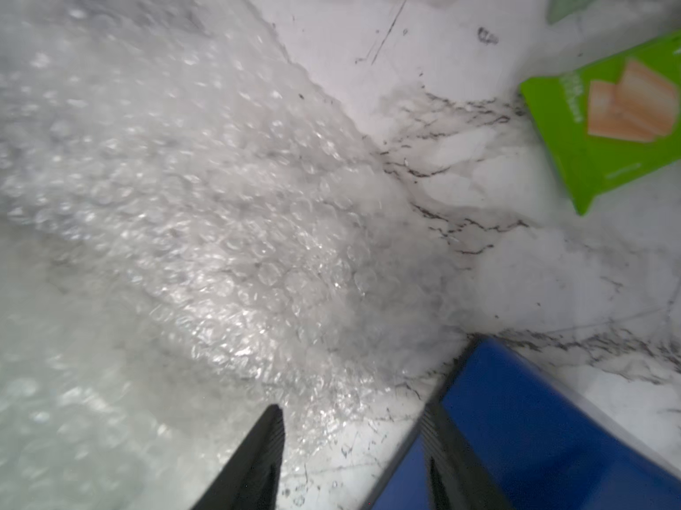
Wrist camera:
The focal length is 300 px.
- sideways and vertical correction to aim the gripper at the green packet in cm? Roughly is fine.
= 11 right / 9 up
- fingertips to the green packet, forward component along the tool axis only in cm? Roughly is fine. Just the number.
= 6
